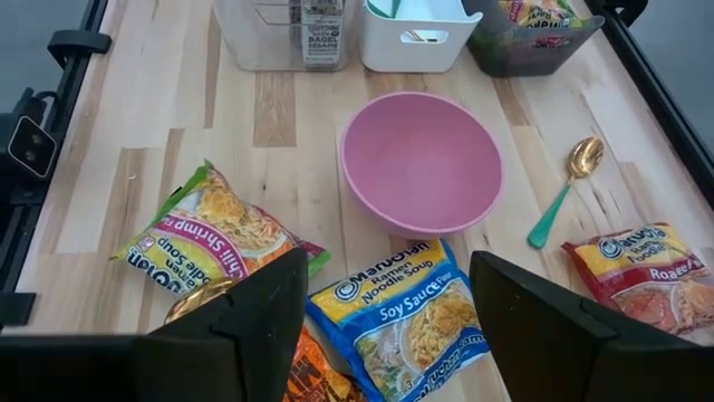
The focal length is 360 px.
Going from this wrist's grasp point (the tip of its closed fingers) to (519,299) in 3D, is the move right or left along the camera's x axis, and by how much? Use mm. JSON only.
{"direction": "right", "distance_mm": 25}

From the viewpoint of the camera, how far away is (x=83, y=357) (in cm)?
3.4

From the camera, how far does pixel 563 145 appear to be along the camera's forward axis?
0.451m

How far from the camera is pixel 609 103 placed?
50.0 cm

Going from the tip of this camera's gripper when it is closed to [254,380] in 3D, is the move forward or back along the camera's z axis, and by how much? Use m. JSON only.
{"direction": "back", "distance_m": 0.043}

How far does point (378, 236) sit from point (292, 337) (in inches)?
10.79

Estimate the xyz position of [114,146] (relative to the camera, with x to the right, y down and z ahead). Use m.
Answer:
(-0.247, -0.058, 0.366)

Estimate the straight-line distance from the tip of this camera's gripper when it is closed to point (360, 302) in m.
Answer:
0.194

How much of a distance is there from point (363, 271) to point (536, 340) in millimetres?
248

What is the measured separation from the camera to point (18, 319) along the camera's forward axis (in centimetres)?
28.1

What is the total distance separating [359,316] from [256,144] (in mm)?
215

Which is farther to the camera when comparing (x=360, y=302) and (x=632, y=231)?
(x=632, y=231)

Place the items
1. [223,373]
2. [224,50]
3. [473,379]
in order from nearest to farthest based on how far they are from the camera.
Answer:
[223,373] < [473,379] < [224,50]

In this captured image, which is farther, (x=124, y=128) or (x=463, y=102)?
(x=463, y=102)

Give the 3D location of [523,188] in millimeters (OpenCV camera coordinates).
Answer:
(189, -18, 412)

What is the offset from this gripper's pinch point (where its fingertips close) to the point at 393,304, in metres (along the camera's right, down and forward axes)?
(0.017, 0.060, 0.173)

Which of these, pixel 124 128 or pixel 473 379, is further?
pixel 124 128

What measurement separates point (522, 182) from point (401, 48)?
21.1 cm

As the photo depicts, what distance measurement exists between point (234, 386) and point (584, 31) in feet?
1.795

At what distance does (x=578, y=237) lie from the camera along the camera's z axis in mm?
391

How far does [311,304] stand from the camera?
1.012 ft

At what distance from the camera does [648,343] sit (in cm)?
5.7

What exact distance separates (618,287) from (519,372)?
0.328 meters

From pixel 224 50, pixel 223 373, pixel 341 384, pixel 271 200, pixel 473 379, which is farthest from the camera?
pixel 224 50

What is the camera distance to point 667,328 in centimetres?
30.5

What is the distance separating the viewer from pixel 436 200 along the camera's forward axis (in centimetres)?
36.6

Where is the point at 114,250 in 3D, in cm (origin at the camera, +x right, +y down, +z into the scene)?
(-21.5, 4.2, 31.9)
